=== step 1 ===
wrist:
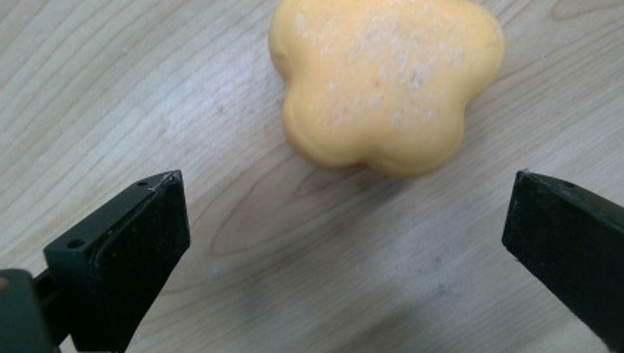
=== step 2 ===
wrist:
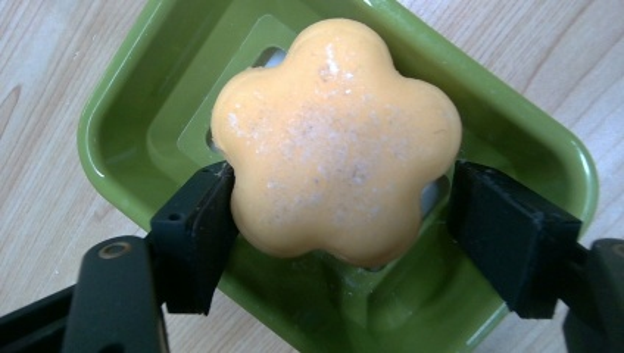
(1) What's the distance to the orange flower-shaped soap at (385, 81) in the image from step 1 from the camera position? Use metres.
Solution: approximately 0.079 meters
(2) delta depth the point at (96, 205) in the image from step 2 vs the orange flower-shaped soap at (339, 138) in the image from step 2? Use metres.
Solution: approximately 0.066 meters
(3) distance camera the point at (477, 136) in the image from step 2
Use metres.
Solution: approximately 0.094 meters
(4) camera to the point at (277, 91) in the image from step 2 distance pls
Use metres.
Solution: approximately 0.073 meters
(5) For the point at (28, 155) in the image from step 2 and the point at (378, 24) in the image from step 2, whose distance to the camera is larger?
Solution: the point at (28, 155) in the image from step 2
